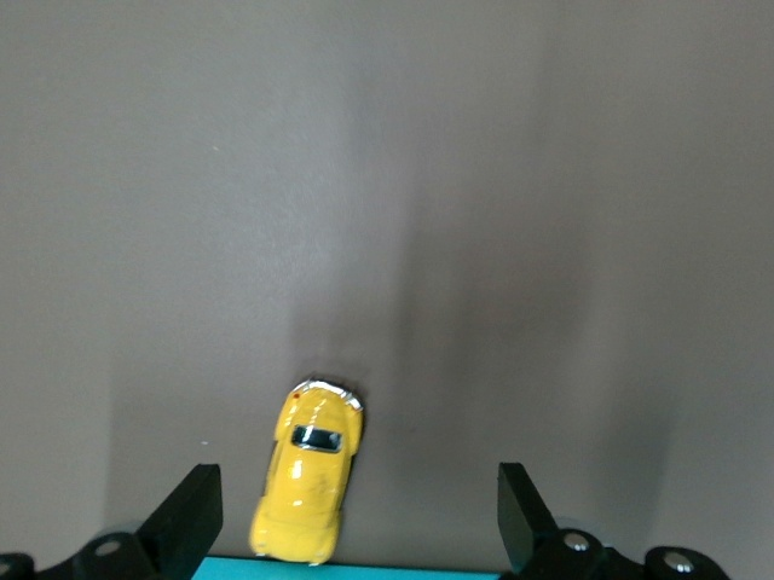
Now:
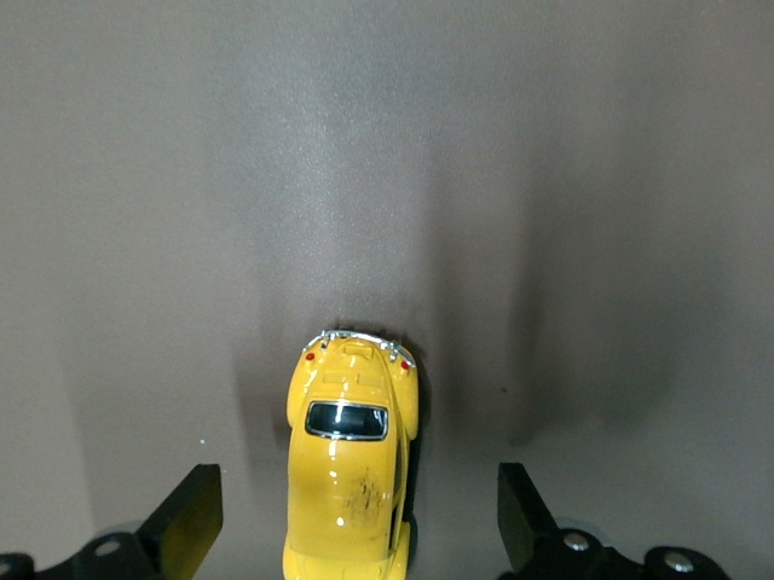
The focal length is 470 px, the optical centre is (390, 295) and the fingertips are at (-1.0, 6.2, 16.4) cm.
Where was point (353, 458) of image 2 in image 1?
[315, 463]
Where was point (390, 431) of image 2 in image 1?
[342, 448]
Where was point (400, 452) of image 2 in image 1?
[346, 462]
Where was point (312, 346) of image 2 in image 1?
[298, 389]
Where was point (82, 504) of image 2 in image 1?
[100, 491]
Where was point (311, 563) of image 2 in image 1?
[278, 527]
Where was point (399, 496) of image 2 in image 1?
[343, 487]
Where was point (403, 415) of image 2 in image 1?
[350, 439]
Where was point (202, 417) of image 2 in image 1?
[208, 425]
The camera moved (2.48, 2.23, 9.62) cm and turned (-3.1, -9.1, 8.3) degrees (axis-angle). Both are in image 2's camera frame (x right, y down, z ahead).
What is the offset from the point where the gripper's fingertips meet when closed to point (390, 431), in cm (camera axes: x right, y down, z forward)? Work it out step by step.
Same point in image 1: (342, 448)
Lens distortion: small
Without the rotation = (342, 448) rotated by (3.1, 9.1, -8.3) degrees = (437, 420)
Shift in x = 437 - 390 = 47 px
Pixels from centre = 437 - 390 = 47 px
Depth = (focal length · move right - pixels from centre · move ahead) / shift = (470 · 2.48 - 47 · 9.62) / 47 = (1165.6 - 452.14) / 47 = 713.46 / 47 = 15.2 cm
Right of the camera = (x - centre x) · depth / focal length = (390 - 390) · 15.2 / 470 = 0.0 cm
Down from the camera = (y - centre y) · depth / focal length = (431 - 295) · 15.2 / 470 = 4.4 cm
From the fingertips = (right, down, depth) - fingertips = (0.0, 4.4, 15.2) - (-1.0, 6.2, 16.4) = (1.0, -1.8, -1.2) cm
Would the fingertips close on that exact spot? no
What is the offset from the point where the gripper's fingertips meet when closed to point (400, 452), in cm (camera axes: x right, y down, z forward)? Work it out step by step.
Same point in image 1: (346, 462)
Lens distortion: small
Without the rotation = (346, 462) rotated by (3.1, 9.1, -8.3) degrees = (443, 433)
Shift in x = 443 - 400 = 43 px
Pixels from centre = 443 - 390 = 53 px
Depth = (focal length · move right - pixels from centre · move ahead) / shift = (470 · 2.48 - 53 · 9.62) / 43 = (1165.6 - 509.86) / 43 = 655.74 / 43 = 15.2 cm
Right of the camera = (x - centre x) · depth / focal length = (400 - 390) · 15.2 / 470 = 0.3 cm
Down from the camera = (y - centre y) · depth / focal length = (452 - 295) · 15.2 / 470 = 5.1 cm
From the fingertips = (right, down, depth) - fingertips = (0.3, 5.1, 15.2) - (-1.0, 6.2, 16.4) = (1.3, -1.1, -1.2) cm
Would the fingertips close on that exact spot? maybe
